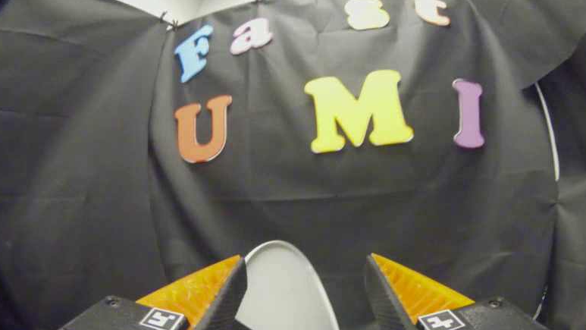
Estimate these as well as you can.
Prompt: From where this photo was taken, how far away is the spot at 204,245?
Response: It's roughly 109.5 cm from the lens.

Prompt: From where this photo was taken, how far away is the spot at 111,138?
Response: It's roughly 85.7 cm from the lens.

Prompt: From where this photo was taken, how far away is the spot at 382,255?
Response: It's roughly 89.1 cm from the lens.

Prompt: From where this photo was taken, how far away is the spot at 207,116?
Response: It's roughly 107.9 cm from the lens.

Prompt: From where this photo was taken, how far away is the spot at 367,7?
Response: It's roughly 89.1 cm from the lens.

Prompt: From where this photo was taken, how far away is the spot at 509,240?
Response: It's roughly 67.1 cm from the lens.

